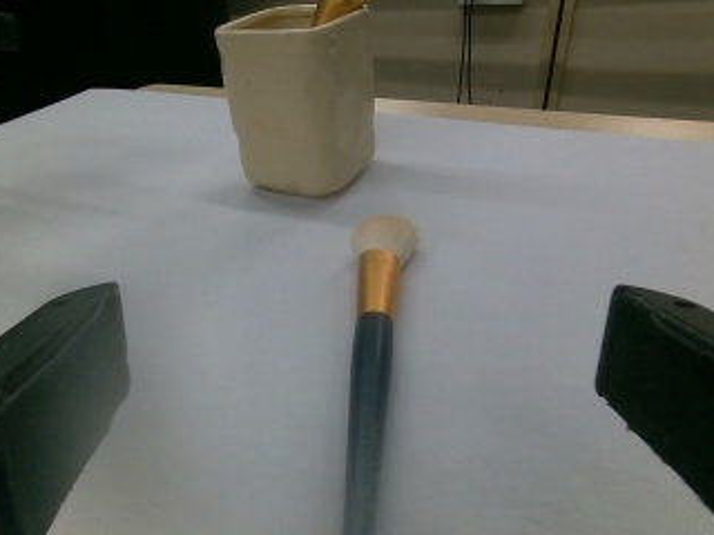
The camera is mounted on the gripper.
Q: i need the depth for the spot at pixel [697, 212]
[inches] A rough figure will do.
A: About 11 inches
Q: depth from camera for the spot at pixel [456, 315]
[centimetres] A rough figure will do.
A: About 23 centimetres
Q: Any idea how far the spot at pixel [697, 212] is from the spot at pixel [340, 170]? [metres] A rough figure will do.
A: About 0.21 metres
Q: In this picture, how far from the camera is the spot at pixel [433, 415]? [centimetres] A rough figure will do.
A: About 19 centimetres
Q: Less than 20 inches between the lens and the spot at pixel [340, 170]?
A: Yes
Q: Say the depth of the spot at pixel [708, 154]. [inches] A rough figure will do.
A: About 14 inches
